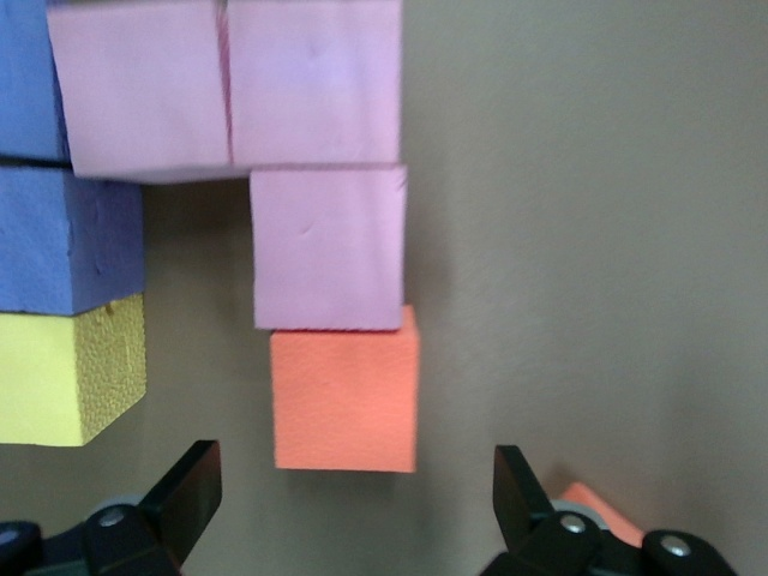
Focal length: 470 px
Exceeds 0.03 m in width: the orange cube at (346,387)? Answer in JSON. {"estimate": true}
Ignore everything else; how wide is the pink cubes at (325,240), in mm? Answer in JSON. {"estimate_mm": 58}
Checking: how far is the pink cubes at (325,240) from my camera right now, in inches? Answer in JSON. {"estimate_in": 7.0}
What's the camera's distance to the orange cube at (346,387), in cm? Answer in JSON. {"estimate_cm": 18.8}
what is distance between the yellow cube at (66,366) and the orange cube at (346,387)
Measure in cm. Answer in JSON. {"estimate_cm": 11.8}
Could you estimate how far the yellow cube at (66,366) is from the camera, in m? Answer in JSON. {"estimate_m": 0.192}
